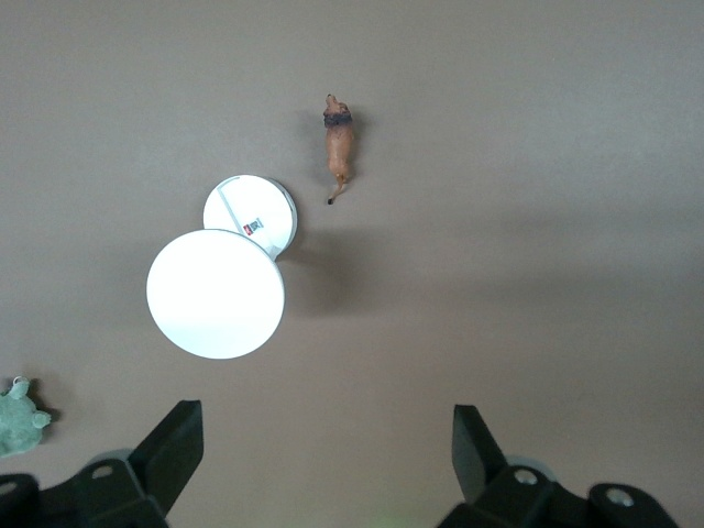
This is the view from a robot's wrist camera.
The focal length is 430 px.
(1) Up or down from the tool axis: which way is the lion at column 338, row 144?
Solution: up
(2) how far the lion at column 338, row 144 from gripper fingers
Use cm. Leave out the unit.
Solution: 39.8
